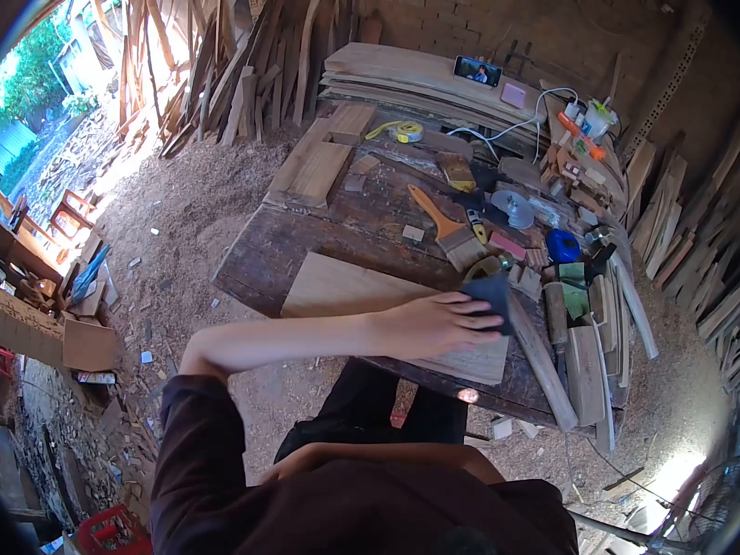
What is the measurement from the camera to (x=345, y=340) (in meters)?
0.317

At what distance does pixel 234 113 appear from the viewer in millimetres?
1671

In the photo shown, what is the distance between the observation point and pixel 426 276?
0.437m

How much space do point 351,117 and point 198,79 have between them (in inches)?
95.01

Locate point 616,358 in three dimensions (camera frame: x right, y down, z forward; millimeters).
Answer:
(419, 137, 330)

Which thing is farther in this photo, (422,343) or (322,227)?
(322,227)

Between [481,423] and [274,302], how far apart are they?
1.151 metres

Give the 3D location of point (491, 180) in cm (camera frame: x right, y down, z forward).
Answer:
(26.3, -21.3, 55.3)

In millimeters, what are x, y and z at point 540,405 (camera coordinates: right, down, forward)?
(267, 201, 352)

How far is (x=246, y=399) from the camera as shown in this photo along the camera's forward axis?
1.145m

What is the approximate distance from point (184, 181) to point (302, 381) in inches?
65.00

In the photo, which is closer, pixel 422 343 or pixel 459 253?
pixel 422 343

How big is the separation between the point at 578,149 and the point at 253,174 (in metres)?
1.720

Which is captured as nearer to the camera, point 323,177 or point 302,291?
point 302,291

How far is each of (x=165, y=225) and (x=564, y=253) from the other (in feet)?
6.726

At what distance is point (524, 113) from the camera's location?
0.713 m

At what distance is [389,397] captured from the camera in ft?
1.860

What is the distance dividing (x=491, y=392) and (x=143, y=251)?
196.3 centimetres

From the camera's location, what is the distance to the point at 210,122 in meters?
1.782

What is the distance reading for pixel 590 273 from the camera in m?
0.417

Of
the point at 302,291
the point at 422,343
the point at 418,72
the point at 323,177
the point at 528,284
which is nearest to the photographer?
the point at 422,343

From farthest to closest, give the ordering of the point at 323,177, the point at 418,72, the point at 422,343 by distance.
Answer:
1. the point at 418,72
2. the point at 323,177
3. the point at 422,343

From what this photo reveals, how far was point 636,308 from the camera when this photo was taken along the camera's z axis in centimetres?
40.4
